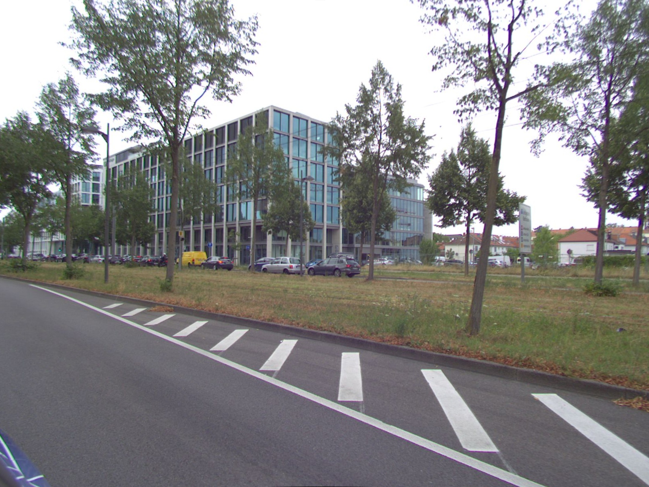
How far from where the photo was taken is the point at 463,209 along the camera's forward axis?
29443 millimetres

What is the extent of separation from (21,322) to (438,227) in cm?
2864

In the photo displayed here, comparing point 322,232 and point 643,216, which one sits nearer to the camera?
point 643,216

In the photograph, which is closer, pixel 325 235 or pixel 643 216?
pixel 643 216

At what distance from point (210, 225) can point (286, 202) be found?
50825 mm

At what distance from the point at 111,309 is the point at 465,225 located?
79.1 feet

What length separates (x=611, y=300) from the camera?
1334 centimetres

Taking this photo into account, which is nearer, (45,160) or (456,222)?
(45,160)

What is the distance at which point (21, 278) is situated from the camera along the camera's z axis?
20.9 m

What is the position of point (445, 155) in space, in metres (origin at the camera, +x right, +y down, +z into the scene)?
(8.68, -6.12, 28.99)

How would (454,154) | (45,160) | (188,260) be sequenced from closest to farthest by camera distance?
1. (45,160)
2. (454,154)
3. (188,260)

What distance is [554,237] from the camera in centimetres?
5120

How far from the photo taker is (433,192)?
30158 mm

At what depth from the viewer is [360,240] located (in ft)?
120

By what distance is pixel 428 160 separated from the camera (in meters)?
21.3

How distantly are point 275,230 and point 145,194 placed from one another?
43.7ft

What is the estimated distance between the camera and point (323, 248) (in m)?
70.7

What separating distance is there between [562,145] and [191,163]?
26991mm

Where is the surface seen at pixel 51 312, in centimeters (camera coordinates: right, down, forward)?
(-670, 165, 992)

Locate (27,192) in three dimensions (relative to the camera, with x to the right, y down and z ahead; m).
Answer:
(-20.71, -3.44, 28.12)

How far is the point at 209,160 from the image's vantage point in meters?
73.0

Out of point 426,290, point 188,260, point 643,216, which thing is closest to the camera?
point 426,290

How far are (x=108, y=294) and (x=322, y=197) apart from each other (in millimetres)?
59528
